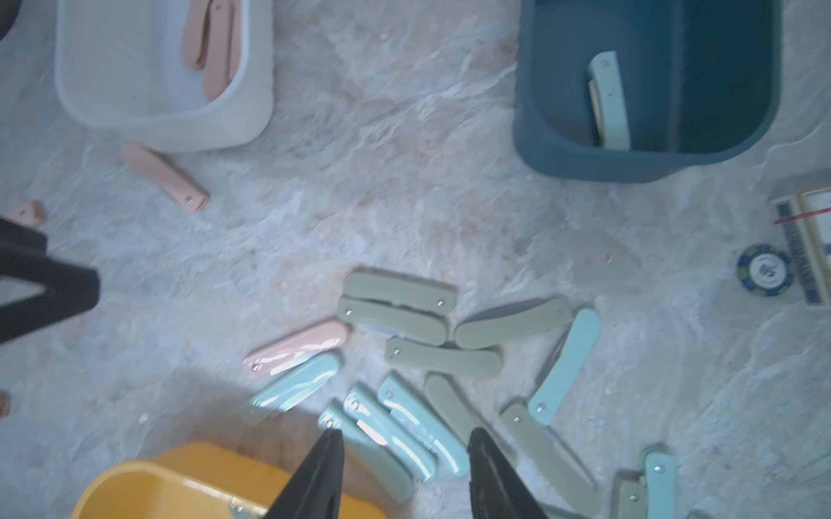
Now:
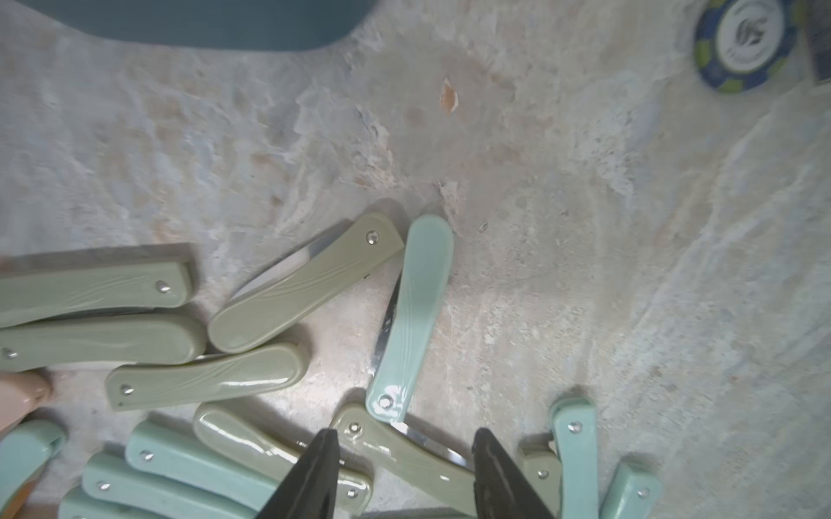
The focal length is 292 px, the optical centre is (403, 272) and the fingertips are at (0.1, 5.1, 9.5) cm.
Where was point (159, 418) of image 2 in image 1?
[398, 375]
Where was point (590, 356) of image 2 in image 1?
[671, 423]
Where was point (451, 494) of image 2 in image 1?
[567, 493]
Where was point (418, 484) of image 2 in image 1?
[546, 475]
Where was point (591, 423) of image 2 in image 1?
[671, 468]
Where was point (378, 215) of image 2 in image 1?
[562, 301]
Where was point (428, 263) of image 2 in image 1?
[583, 334]
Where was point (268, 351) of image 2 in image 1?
[485, 354]
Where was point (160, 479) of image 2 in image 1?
[388, 413]
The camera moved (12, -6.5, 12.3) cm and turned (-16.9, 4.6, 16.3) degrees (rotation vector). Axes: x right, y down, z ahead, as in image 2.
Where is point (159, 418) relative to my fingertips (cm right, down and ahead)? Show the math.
In image 1: (398, 375)
Lens distortion: small
Without the rotation = (398, 375) rotated by (16.9, -4.6, -16.3) degrees = (391, 287)
Parallax in x = 391 − 159 = 232 px
Pixels from centre = 391 − 403 = -12 px
Depth = (focal length × move right − pixels from centre × move ahead) ÷ parallax = (292 × 12 − (-12) × 12.3) ÷ 232 = (3504 − (-147.6)) ÷ 232 = 3651.6 ÷ 232 = 15.7 cm
Right of the camera ≈ -13.1 cm
Down from the camera ≈ 7.3 cm
From the fingertips = (right, down, depth) − fingertips = (-13.1, 7.3, 15.7) − (0.1, 5.1, 9.5) = (-13.2, 2.2, 6.2) cm
Between the fingers? no
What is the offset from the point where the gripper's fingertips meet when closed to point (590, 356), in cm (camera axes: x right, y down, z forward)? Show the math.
In image 1: (671, 423)
Lens distortion: small, but non-square pixels can throw off triangulation
Estimated depth ≈ 15.4 cm
Right of the camera ≈ 9.9 cm
Down from the camera ≈ 4.1 cm
From the fingertips = (right, down, depth) − fingertips = (9.9, 4.1, 15.4) − (0.1, 5.1, 9.5) = (9.8, -1.0, 5.9) cm
Between the fingers? no
